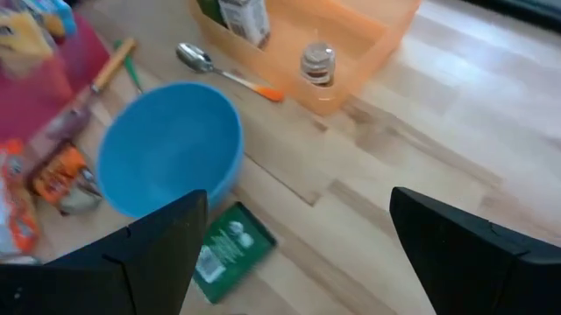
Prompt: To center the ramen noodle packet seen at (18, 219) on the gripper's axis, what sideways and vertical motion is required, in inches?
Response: 11.8 inches to the left and 4.8 inches down

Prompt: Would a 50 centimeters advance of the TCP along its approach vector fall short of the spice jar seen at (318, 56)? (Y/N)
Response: N

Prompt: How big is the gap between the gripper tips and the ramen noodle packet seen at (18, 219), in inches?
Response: ~14.4 inches

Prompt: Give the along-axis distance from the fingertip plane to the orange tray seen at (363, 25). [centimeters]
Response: ~34.2 centimeters

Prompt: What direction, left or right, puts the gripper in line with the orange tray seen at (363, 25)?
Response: Right

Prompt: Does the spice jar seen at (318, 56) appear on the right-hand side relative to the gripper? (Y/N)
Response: Y

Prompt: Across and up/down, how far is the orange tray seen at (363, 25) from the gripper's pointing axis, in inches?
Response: 4.2 inches to the right and 3.4 inches up

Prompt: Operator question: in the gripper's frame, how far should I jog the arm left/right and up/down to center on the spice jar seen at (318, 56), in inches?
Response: 1.3 inches to the right and 1.9 inches up

